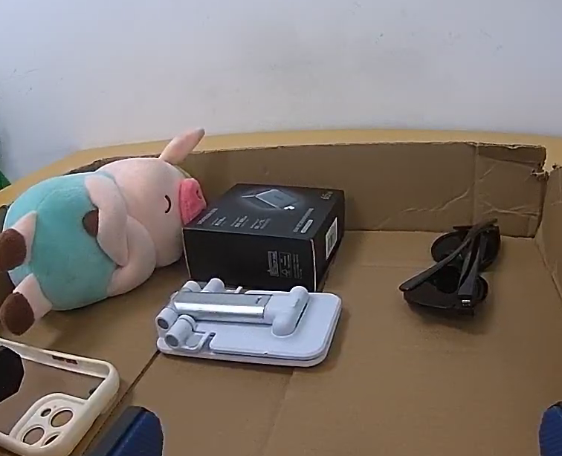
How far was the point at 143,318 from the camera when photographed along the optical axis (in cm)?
30.4

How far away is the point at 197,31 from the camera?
0.899 m

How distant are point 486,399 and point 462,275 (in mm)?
88

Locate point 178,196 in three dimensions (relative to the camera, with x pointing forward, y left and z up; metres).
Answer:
(0.366, 0.083, 0.026)

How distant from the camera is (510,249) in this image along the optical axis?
33.8 cm

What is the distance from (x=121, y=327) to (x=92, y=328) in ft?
0.076

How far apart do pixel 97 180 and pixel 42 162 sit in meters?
0.985

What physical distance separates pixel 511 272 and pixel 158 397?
0.256 m

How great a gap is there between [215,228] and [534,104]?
74.3cm

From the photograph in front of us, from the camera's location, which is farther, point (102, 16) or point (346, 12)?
point (102, 16)

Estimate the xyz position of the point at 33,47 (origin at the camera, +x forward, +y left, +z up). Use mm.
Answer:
(1009, 660, 479)

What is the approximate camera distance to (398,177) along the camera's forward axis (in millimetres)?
378

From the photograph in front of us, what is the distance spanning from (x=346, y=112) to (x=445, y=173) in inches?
21.86

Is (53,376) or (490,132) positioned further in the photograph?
(490,132)

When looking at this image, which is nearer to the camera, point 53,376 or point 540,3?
point 53,376

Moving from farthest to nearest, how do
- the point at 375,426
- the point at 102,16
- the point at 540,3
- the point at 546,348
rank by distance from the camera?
the point at 102,16 → the point at 540,3 → the point at 546,348 → the point at 375,426

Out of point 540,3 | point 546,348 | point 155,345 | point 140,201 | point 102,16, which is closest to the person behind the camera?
point 546,348

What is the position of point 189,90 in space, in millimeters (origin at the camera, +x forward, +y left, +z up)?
(956, 203, 298)

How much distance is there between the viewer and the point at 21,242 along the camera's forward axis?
0.835 feet

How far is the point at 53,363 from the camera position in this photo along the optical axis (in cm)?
25.9

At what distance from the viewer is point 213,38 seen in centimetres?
89.8

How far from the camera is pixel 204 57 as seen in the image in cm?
92.0

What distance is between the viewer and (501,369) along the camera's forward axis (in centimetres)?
21.5
